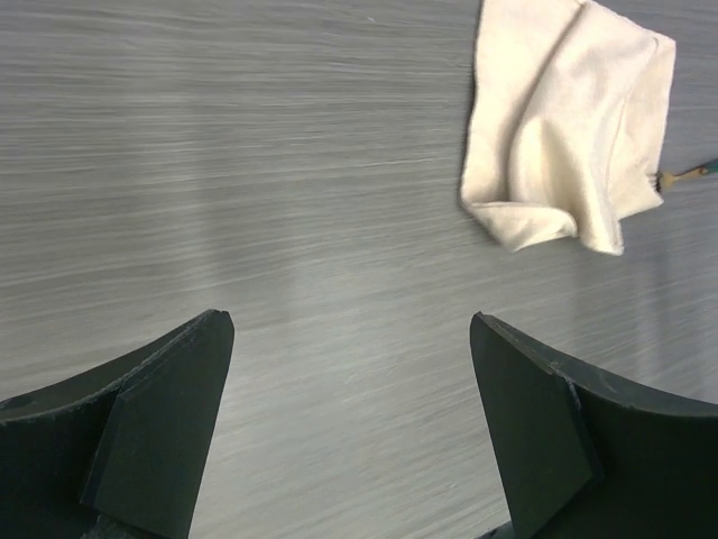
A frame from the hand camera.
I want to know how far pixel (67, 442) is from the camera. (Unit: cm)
About 6.5 centimetres
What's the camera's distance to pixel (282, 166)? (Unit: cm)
About 29.7 centimetres
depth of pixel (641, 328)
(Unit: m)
About 0.473 metres
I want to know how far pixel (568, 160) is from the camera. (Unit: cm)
About 36.2 centimetres
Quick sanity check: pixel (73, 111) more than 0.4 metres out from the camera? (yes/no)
No
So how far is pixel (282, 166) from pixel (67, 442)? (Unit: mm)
About 252 millimetres
